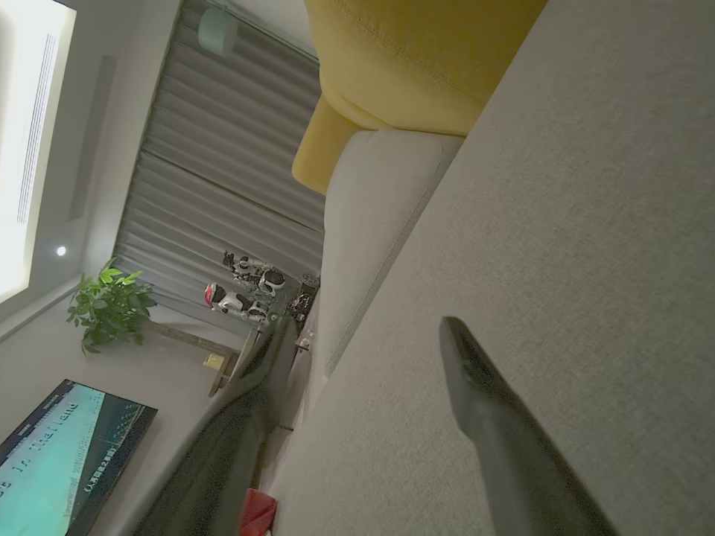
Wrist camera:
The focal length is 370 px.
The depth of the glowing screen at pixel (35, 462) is 7.0 feet.
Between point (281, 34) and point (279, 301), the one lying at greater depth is point (279, 301).
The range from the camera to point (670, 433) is 0.4 feet.
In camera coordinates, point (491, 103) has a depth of 1.4 feet.
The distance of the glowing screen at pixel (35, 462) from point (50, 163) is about 7.3 feet.
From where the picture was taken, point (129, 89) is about 11.2 feet away.
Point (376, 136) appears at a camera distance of 4.9 feet.
